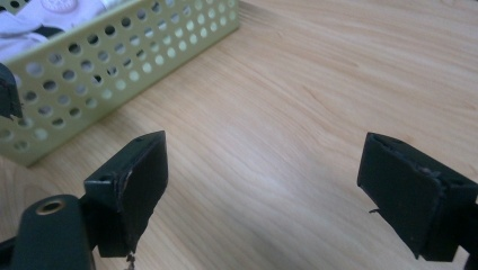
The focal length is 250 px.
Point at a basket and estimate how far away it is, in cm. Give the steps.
Location: (87, 70)
Edge pixels: (84, 24), (131, 97)
Size in pixels = √((131 − 84)² + (97 − 24)²) = 87 px
Actual size ≈ 7.4 cm
Depth = focal length × actual size ÷ size in pixels = 250 × 7.4 ÷ 87 = 21.3 cm
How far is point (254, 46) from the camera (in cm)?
27.9
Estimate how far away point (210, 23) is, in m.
0.265
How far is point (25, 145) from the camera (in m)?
0.194
